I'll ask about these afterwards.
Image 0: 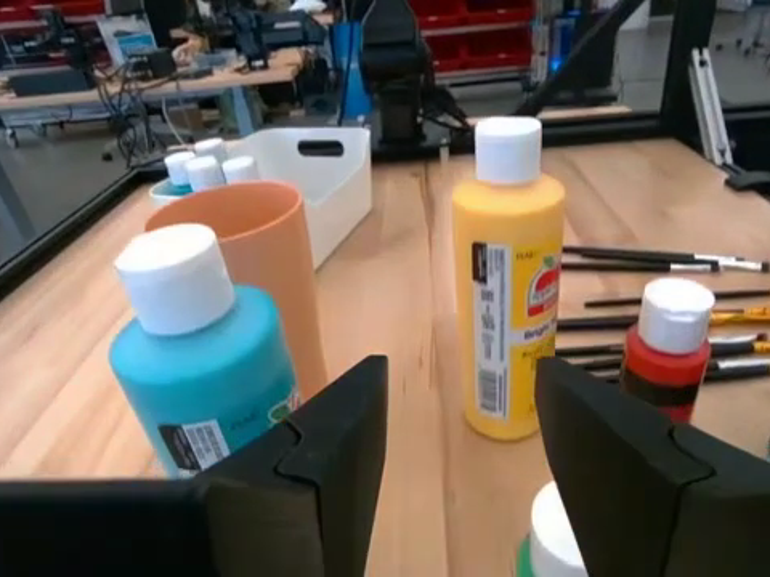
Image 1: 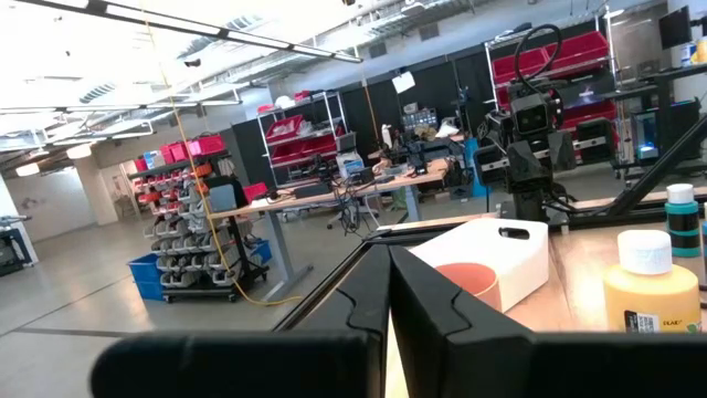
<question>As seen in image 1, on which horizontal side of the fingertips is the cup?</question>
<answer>Right.</answer>
